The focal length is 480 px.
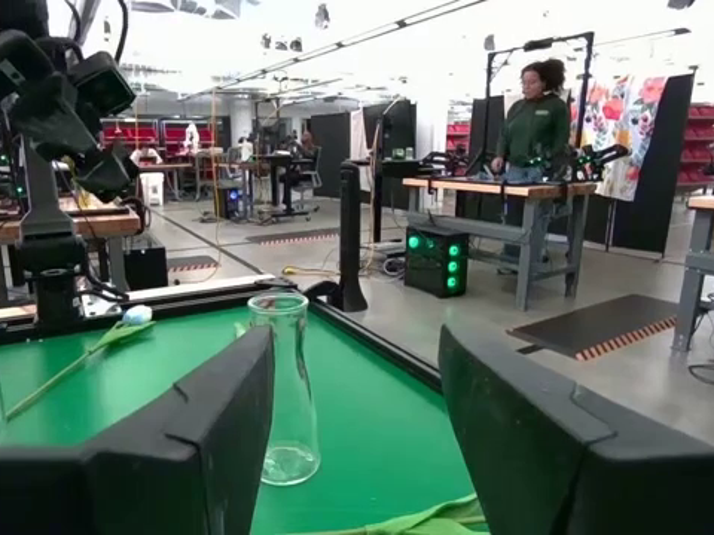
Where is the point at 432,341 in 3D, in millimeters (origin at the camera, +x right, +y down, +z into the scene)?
(428, 426, 2862)

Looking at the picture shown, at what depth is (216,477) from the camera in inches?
2.32

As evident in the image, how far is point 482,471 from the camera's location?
0.088m

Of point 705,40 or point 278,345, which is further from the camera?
point 705,40

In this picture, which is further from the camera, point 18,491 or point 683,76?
point 683,76

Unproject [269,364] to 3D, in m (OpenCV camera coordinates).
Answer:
(-0.017, 0.019, 0.093)

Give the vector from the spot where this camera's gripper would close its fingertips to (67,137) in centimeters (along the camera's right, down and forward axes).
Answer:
(-25.8, -13.5, 29.7)

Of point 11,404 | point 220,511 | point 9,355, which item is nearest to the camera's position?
point 220,511

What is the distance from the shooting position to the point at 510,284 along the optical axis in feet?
13.131

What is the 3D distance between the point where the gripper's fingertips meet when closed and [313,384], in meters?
0.438

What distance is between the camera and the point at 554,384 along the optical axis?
0.252ft

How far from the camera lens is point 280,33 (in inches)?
218.35

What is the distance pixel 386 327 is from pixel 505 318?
794 mm

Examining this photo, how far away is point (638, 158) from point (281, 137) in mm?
3707

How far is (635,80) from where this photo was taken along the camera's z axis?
4.645 metres

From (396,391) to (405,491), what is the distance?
6.18 inches

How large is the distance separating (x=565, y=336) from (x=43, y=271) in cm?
287.5

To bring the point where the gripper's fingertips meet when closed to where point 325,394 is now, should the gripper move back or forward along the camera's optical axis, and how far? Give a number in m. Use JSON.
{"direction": "forward", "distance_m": 0.400}

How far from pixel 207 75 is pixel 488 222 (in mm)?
3710

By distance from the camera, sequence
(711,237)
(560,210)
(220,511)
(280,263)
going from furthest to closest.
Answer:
1. (280,263)
2. (560,210)
3. (711,237)
4. (220,511)

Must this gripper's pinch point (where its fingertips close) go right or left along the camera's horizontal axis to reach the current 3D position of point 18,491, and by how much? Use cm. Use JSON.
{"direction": "left", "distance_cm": 2.4}

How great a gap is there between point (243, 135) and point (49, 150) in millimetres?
5604

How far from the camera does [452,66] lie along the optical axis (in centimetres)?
560.6

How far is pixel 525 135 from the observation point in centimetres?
341.8

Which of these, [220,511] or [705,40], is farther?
[705,40]

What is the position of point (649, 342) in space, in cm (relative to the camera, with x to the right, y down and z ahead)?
(164.0, 42.4, 288.7)

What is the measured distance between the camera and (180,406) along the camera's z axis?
0.065 metres
